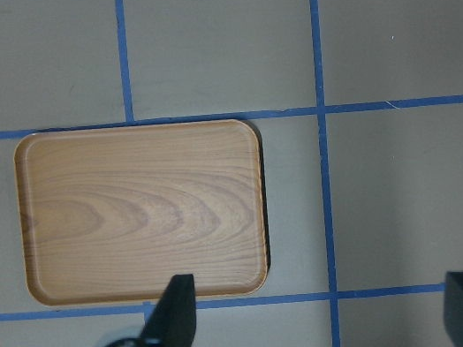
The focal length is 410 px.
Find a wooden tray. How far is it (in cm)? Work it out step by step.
Pixel: (128, 207)
Edges: (21, 220), (262, 205)
Size in the image = sqrt((262 - 21)^2 + (220 - 205)^2) = 241 px
Physical size ≈ 31.2 cm
Distance = focal length * physical size / size in the image = 410 * 31.2 / 241 = 53.1 cm
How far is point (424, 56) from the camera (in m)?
0.52
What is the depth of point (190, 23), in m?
0.52
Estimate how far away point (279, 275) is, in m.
0.53
